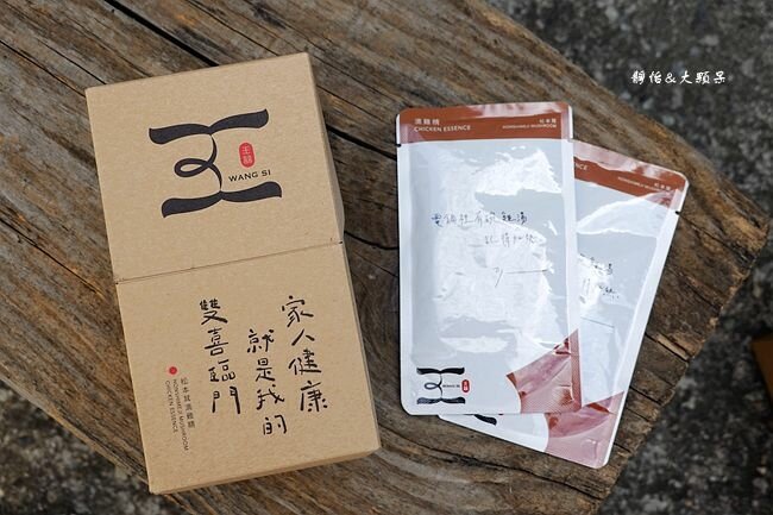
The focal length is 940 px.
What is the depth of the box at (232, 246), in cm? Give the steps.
Opposite edges: (198, 69), (265, 473)
Actual size: about 21.5 cm
Size in pixels = sqrt((265 - 198)^2 + (473 - 69)^2) = 410 px
Distance = focal length * actual size / size in pixels = 940 * 21.5 / 410 = 49.3 cm
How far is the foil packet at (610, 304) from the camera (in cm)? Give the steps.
Opposite edges: (617, 152), (522, 446)
Actual size: about 17.2 cm
Size in pixels = sqrt((617 - 522)^2 + (446 - 152)^2) = 309 px
Distance = focal length * actual size / size in pixels = 940 * 17.2 / 309 = 52.3 cm
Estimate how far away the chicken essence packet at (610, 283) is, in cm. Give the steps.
Opposite edges: (616, 152), (521, 446)
Actual size: about 17.2 cm
Size in pixels = sqrt((616 - 521)^2 + (446 - 152)^2) = 309 px
Distance = focal length * actual size / size in pixels = 940 * 17.2 / 309 = 52.3 cm
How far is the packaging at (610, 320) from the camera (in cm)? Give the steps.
Opposite edges: (617, 152), (522, 446)
Actual size: about 17.2 cm
Size in pixels = sqrt((617 - 522)^2 + (446 - 152)^2) = 309 px
Distance = focal length * actual size / size in pixels = 940 * 17.2 / 309 = 52.3 cm
